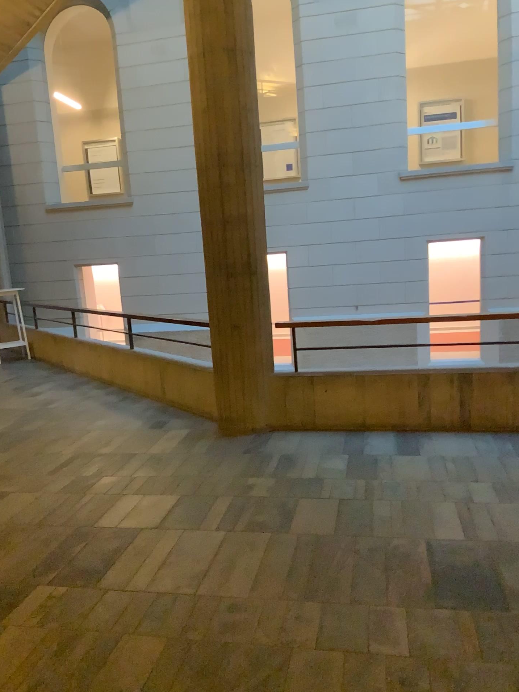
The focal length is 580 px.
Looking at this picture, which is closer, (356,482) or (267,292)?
(356,482)

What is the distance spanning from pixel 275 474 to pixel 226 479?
0.34 m

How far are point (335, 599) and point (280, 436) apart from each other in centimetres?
235

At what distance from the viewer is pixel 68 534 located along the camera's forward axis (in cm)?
328

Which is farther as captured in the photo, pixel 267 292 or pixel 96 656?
pixel 267 292

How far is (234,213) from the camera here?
4647 millimetres

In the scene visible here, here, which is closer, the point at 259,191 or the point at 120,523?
the point at 120,523

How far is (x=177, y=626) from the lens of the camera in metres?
2.41

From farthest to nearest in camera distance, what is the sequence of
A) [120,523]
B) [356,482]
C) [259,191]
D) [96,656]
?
[259,191] → [356,482] → [120,523] → [96,656]

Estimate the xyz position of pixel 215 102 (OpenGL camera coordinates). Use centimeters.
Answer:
(-34, 190, -447)

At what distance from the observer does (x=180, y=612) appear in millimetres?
2503

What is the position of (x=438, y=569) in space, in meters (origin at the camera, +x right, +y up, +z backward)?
(0.84, -1.04, -2.71)

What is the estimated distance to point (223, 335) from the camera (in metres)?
4.80

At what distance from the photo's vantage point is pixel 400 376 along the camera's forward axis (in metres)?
4.83

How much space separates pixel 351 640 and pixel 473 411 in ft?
9.15

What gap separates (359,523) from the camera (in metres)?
3.21

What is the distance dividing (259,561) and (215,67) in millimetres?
3586

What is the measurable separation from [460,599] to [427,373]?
2.52 metres

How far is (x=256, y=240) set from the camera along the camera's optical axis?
479cm

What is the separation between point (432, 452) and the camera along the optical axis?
4.20 m

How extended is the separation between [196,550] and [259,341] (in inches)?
86.3

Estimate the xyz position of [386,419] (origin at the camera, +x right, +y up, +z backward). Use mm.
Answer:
(1054, -613, -4784)

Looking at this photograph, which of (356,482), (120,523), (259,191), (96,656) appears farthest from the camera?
(259,191)
